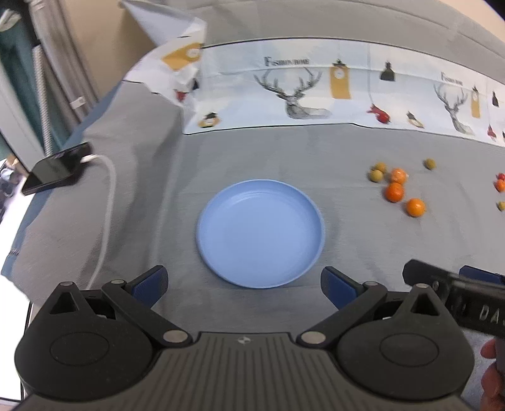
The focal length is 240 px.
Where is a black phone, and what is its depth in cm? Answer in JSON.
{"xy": [53, 172], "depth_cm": 25.0}
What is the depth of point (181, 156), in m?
0.495
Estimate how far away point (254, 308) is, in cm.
29.9
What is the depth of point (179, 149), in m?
0.502
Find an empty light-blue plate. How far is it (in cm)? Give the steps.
Pixel: (220, 221)
Endpoints: (196, 234), (324, 234)
Span in pixels = 324 − 196 = 128 px
True span ≈ 19.3 cm
Distance = focal length × true span ÷ span in pixels = 240 × 19.3 ÷ 128 = 36.2 cm
